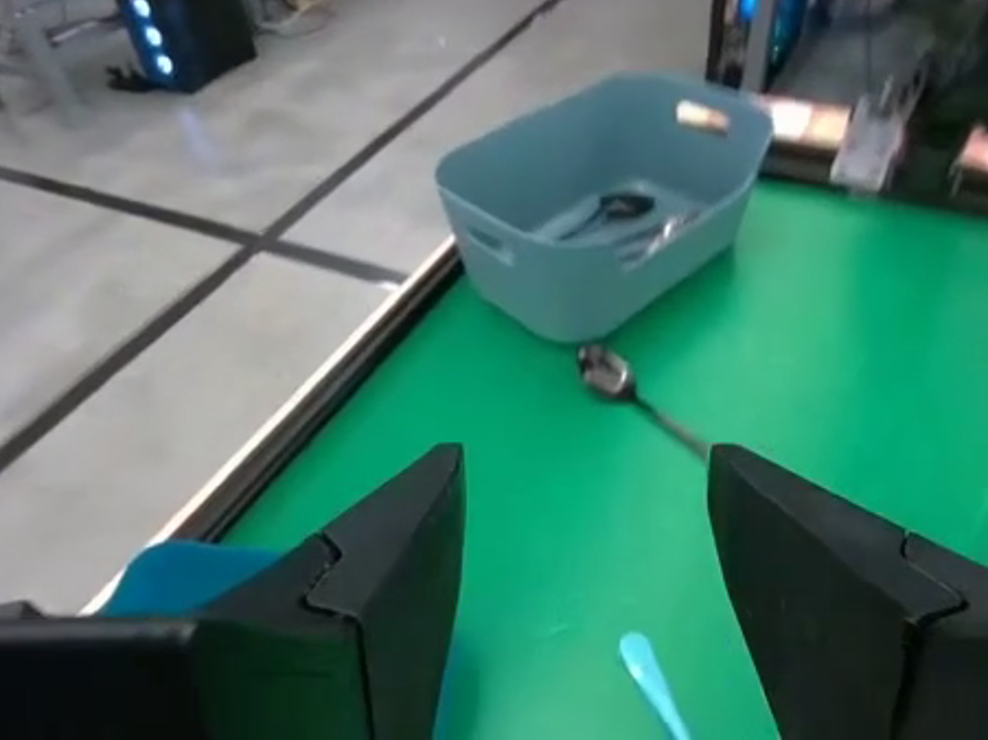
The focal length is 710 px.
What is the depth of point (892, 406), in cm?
51.1
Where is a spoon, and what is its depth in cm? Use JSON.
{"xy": [605, 368], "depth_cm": 53.6}
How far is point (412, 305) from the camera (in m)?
0.616
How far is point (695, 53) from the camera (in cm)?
286.8
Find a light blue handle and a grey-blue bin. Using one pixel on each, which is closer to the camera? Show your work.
Light blue handle: at (638, 655), depth ≈ 39.4 cm
Grey-blue bin: at (599, 145), depth ≈ 70.0 cm
Compare the depths: 39.4 < 70.0
Answer: light blue handle
